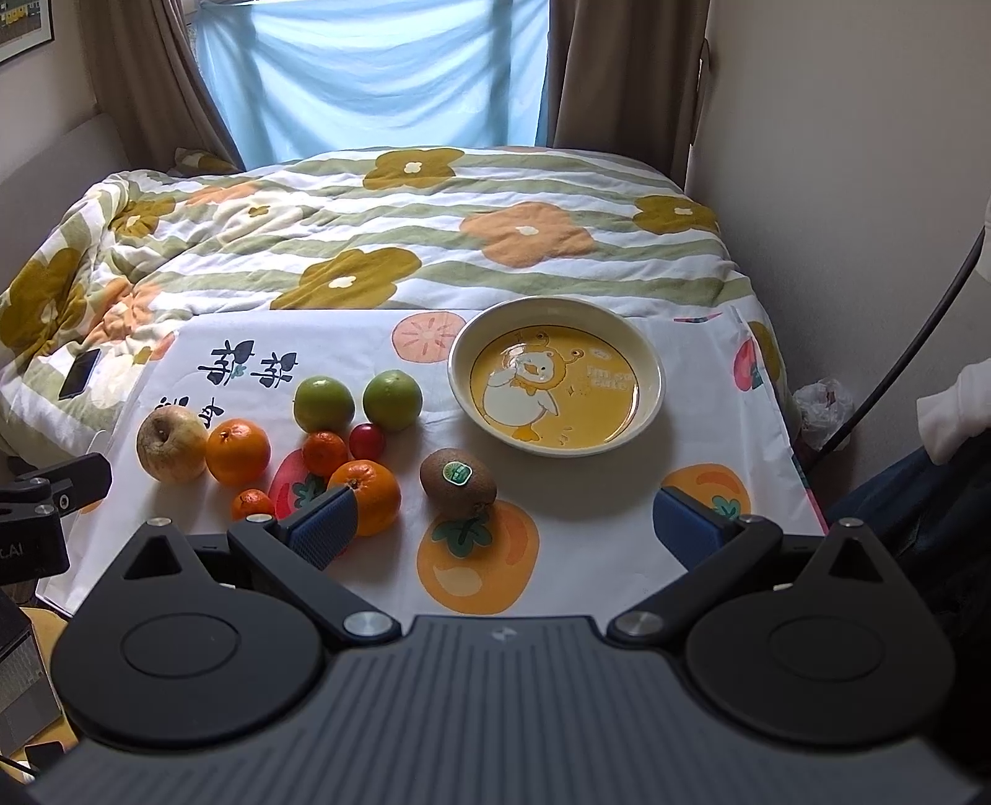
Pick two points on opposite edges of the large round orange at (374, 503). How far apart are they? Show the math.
Real span ≈ 5.7 cm
Edge pixels: (353, 460), (387, 528)
Span in pixels = sqrt((387 - 353)^2 + (528 - 460)^2) = 76 px
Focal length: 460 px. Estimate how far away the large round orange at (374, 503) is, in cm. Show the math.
Depth = focal length * real span / span in pixels = 460 * 5.7 / 76 = 34.5 cm
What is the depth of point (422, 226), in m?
0.967
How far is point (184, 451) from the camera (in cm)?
32.5
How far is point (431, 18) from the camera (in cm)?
116.7
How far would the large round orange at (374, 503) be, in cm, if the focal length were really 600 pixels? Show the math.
Depth = focal length * real span / span in pixels = 600 * 5.7 / 76 = 45.0 cm
